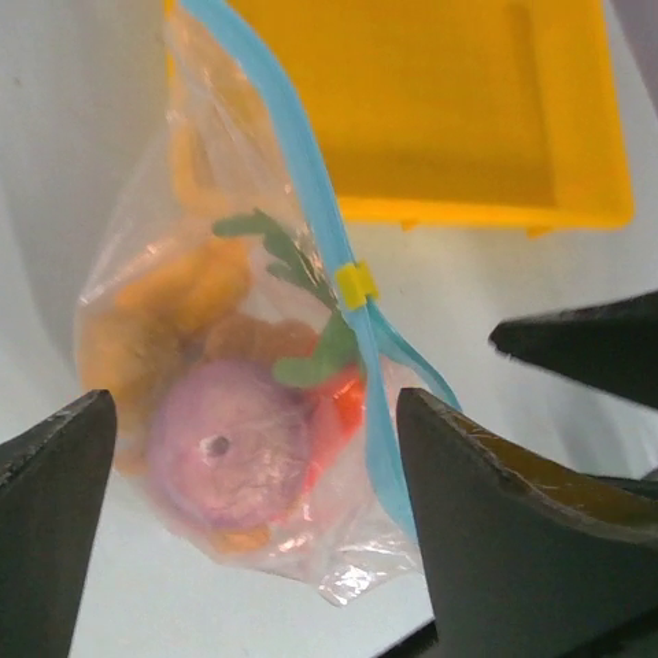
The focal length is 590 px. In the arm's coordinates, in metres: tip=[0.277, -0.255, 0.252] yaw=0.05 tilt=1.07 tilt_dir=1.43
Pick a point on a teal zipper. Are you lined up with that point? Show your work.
Teal zipper: at (380, 342)
Going straight down, the gripper lands at: (169, 416)
Gap right in the image: about 0.056 m
Gap up in the image: about 0.023 m
Image right, in the arm's axes = (cos(yaw), sin(yaw)) = (cos(0.05), sin(0.05)) = (0.999, 0.050)
Image up, in the arm's axes = (-sin(yaw), cos(yaw)) = (-0.050, 0.999)
Move = gap right * image right + gap up * image up = 0.056 * (0.999, 0.050) + 0.023 * (-0.050, 0.999) = (0.055, 0.026) m
New position = tip + move = (0.277, -0.255) + (0.055, 0.026) = (0.332, -0.229) m
Length of the move = sqrt(0.055^2 + 0.026^2) = 0.061 m
Lined up (within 0.02 m)? 0.061 >= 0.02, so no
